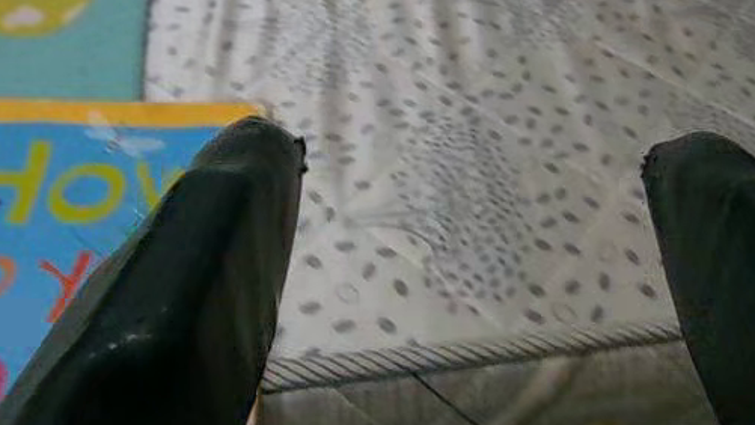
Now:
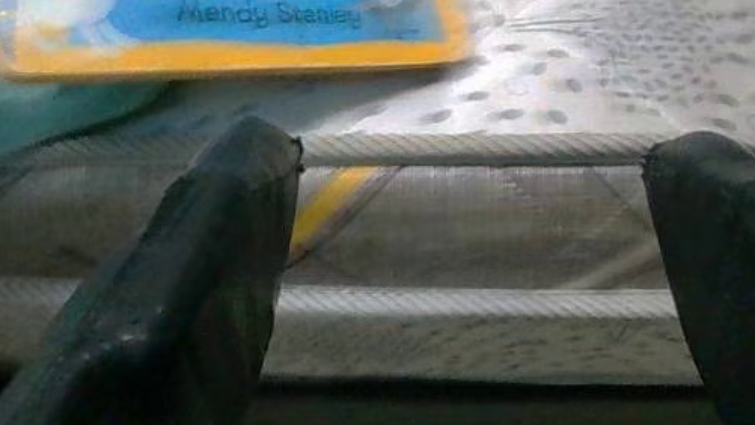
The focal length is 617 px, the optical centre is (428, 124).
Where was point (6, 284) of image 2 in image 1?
out of view
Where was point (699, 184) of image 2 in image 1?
on the gripper
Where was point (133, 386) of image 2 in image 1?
on the gripper
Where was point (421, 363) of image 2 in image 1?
out of view
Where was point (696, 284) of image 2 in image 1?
on the gripper
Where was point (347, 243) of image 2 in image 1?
out of view
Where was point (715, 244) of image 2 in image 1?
on the gripper
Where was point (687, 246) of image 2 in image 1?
on the gripper
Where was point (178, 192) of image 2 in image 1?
on the gripper
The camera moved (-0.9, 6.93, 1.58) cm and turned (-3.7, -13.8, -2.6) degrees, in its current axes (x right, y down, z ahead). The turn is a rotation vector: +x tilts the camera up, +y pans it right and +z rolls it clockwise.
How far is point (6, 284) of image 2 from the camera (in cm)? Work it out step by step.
Same point in image 1: out of view, so can't triangulate
Depth by eye ≈ 24.3 cm
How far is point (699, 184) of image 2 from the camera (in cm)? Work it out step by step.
Same point in image 1: it moves with the camera, so can't triangulate
Depth by eye ≈ 8.1 cm
